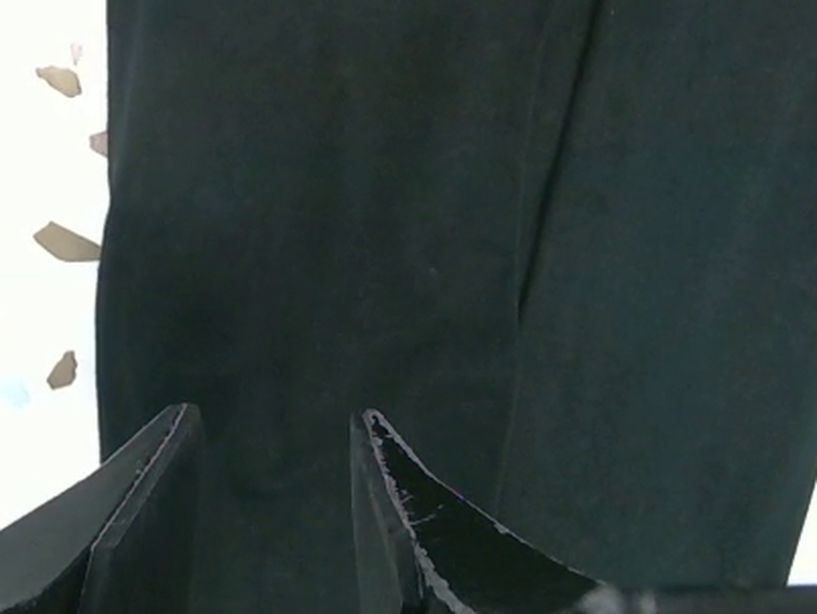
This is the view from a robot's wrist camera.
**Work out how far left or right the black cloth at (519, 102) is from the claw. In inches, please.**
Right: 2.4 inches

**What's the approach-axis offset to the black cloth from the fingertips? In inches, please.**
3.6 inches

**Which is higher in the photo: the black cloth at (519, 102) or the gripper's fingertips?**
The black cloth at (519, 102)

